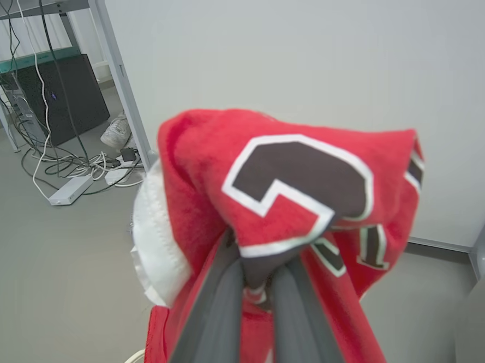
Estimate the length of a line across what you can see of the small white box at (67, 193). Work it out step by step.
Physical size ≈ 19.1 cm
Opposite edges: (55, 205), (88, 175)
Size in the image = √((88 − 55)² + (205 − 175)²) = 45 px
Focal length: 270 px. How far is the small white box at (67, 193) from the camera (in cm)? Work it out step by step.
Depth = focal length × physical size / size in the image = 270 × 19.1 / 45 = 114.6 cm
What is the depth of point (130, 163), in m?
1.28
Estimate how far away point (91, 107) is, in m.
1.83
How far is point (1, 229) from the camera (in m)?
0.99
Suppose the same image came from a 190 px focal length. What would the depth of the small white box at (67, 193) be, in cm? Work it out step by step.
Depth = focal length × physical size / size in the image = 190 × 19.1 / 45 = 80.6 cm
